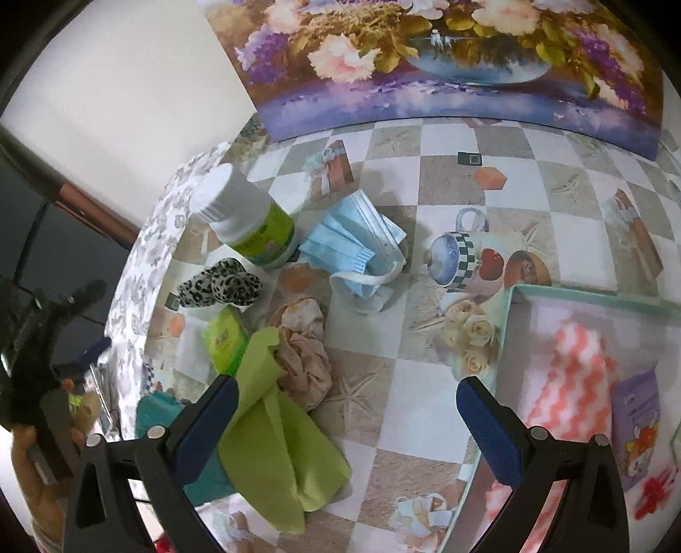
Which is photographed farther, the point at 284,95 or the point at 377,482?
the point at 284,95

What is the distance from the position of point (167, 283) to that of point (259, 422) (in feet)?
0.809

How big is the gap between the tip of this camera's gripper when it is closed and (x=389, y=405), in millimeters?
66

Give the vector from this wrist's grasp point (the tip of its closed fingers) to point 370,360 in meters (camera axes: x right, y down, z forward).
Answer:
(0.018, 0.009, 0.061)

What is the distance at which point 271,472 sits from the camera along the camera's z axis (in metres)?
0.155

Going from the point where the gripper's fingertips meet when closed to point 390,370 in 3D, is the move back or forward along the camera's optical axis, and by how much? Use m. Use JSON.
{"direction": "forward", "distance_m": 0.053}

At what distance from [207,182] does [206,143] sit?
1.507ft

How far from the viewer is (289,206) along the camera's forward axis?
0.925ft

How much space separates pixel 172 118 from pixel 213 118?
5.23 inches

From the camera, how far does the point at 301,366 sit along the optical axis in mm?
186

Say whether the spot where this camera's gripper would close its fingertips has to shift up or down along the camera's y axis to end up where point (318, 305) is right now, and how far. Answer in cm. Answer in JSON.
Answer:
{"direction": "up", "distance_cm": 3.2}

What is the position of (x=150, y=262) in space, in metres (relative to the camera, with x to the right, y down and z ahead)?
(-0.366, -0.071, 0.391)

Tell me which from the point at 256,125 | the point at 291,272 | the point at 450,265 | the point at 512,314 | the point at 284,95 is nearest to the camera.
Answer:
the point at 512,314

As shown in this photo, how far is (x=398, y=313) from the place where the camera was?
0.195 m

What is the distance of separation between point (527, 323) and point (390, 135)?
0.254 m

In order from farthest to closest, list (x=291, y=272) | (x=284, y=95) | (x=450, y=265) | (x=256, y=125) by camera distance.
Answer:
1. (x=256, y=125)
2. (x=284, y=95)
3. (x=291, y=272)
4. (x=450, y=265)

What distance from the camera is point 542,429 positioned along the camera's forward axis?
60 millimetres

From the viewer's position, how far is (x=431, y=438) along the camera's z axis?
0.154 m

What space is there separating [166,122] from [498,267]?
0.724 meters

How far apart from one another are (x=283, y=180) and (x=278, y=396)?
261 mm

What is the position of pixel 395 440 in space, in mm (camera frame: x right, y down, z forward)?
(35, 99, 163)

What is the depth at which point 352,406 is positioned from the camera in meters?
0.183

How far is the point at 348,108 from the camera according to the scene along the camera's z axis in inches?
10.92

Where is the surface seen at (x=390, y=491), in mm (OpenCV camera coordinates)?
(32, 138, 150)

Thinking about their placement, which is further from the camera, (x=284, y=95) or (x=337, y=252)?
(x=284, y=95)

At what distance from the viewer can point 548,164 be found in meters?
0.177

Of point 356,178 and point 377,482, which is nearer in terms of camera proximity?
point 377,482
